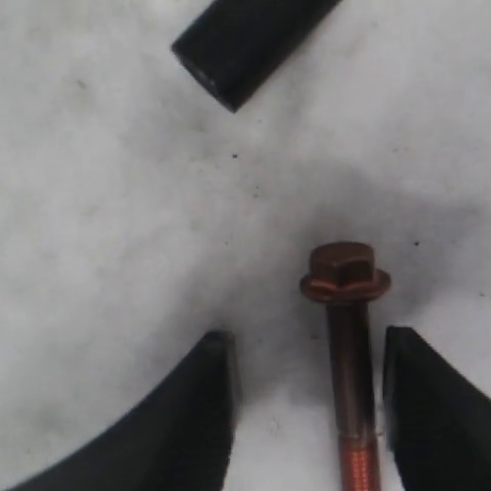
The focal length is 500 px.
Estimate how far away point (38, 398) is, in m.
0.116
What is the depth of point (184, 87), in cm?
11.0
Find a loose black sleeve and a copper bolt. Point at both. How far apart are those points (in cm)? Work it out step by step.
Loose black sleeve: at (247, 42), depth ≈ 10.2 cm
Copper bolt: at (350, 338), depth ≈ 11.8 cm
Difference in the image plane ≈ 6.7 cm
Depth difference = 11.8 - 10.2 = 1.6 cm
Total distance = sqrt(difference in the image plane^2 + depth difference^2) = sqrt(6.7^2 + 1.6^2) = 6.9 cm
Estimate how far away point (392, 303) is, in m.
0.131
